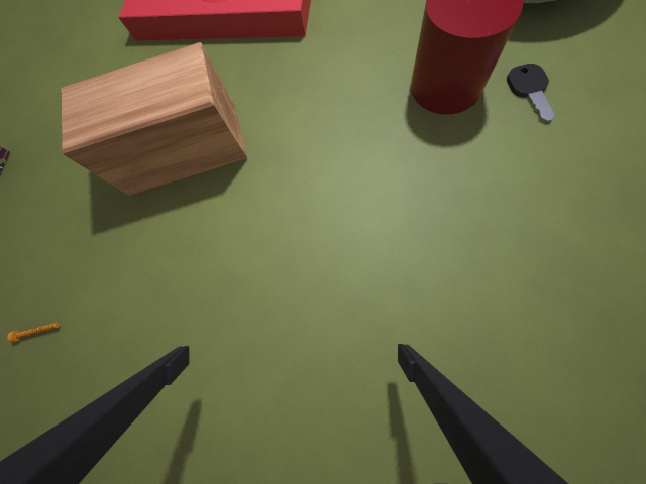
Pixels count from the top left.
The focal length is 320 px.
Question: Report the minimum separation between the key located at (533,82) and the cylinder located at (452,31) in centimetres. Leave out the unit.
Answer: 1.4

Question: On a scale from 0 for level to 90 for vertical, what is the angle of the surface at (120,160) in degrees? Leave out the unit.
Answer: 90

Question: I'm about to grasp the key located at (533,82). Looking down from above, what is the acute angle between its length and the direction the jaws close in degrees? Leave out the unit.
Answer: 79

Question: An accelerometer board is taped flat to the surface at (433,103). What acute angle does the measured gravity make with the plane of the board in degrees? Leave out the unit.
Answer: 0

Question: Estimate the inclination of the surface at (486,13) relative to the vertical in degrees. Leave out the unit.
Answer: 90

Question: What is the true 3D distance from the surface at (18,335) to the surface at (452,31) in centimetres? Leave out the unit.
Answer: 27.4

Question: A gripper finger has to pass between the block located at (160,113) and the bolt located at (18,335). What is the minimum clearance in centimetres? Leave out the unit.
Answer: 8.2

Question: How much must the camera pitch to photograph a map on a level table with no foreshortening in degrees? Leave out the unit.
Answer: 18

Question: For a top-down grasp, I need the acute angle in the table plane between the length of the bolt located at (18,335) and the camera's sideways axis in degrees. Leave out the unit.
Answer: 13

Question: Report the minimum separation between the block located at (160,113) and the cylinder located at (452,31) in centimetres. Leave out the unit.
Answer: 10.9

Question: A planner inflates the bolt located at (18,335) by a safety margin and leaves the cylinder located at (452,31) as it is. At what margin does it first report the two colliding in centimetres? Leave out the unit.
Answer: 24.5

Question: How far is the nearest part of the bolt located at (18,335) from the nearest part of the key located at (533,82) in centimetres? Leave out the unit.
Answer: 29.5

